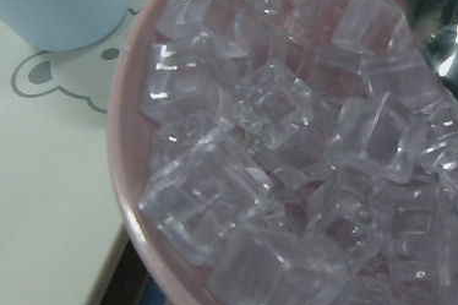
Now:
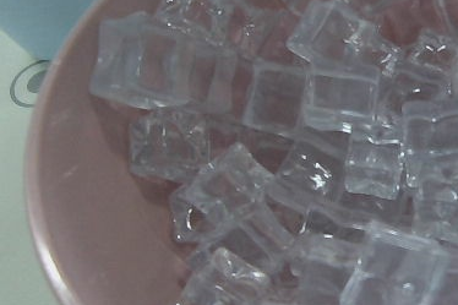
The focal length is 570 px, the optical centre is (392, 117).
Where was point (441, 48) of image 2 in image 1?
moved
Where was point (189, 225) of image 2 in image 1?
moved
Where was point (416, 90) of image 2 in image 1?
moved
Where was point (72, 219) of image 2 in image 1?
moved
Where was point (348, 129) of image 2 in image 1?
moved
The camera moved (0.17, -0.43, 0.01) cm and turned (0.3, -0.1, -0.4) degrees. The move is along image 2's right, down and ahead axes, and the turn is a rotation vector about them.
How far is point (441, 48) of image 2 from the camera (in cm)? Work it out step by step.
In image 1: it moved, so can't triangulate
Estimated depth ≈ 21.1 cm
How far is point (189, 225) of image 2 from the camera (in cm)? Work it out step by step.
In image 1: it moved, so can't triangulate
Estimated depth ≈ 17.9 cm
